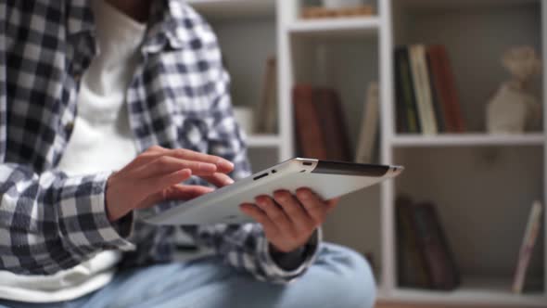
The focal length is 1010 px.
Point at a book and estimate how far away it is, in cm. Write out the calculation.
Location: (409, 248)
Edge pixels: (400, 196), (415, 287)
Size in pixels = sqrt((415 - 400)^2 + (287 - 196)^2) = 92 px
Physical size: about 19.0 cm
Distance from the camera = focal length * physical size / size in pixels = 1010 * 19.0 / 92 = 208.6 cm
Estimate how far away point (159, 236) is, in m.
1.479
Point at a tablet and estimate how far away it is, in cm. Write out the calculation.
Location: (273, 182)
Edge pixels: (144, 219), (401, 167)
Size in pixels = sqrt((401 - 144)^2 + (219 - 167)^2) = 262 px
Physical size: about 29.1 cm
Distance from the camera = focal length * physical size / size in pixels = 1010 * 29.1 / 262 = 112.2 cm
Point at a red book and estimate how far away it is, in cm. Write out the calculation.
Location: (446, 88)
Edge pixels: (435, 45), (457, 132)
Size in pixels = sqrt((457 - 435)^2 + (132 - 45)^2) = 90 px
Physical size: about 17.5 cm
Distance from the camera = focal length * physical size / size in pixels = 1010 * 17.5 / 90 = 196.4 cm
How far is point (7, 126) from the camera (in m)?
1.286
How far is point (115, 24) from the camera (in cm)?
142.8
